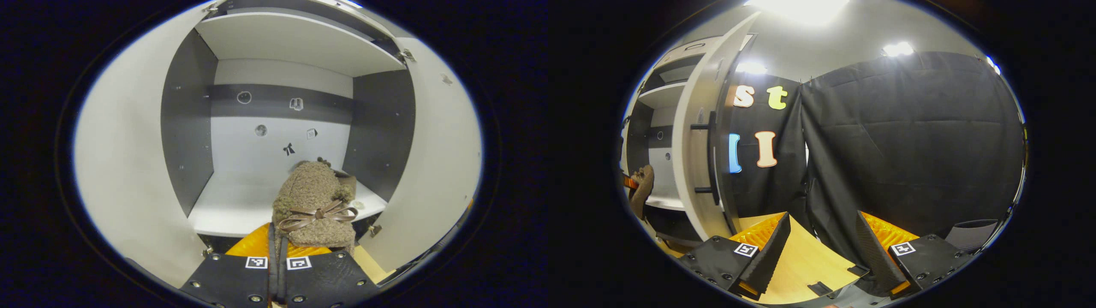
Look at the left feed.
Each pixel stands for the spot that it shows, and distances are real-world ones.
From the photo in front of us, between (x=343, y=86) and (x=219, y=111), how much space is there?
0.666m

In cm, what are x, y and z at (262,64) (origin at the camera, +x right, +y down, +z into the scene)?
(-5.7, -49.0, 50.4)

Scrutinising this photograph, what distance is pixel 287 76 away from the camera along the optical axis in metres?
0.545

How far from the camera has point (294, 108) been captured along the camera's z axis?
616mm

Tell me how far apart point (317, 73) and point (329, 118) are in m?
0.284

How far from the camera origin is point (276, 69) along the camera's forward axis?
0.524 metres

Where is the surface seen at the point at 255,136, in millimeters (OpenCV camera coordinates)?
(-94, -104, 647)

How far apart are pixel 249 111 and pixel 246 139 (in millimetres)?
155

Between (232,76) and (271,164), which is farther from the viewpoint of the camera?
(271,164)

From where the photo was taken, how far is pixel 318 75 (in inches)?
21.80

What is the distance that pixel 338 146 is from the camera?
72.5 centimetres

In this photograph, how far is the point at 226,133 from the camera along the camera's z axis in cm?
62.0

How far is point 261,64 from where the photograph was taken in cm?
50.5

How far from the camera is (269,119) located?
2.041ft

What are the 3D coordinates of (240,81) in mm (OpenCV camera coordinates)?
(-161, -392, 530)

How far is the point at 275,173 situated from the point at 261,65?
63.6 cm

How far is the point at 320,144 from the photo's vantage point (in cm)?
70.5

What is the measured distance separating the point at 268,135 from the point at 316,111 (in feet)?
0.906

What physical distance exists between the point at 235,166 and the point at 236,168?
0.018m
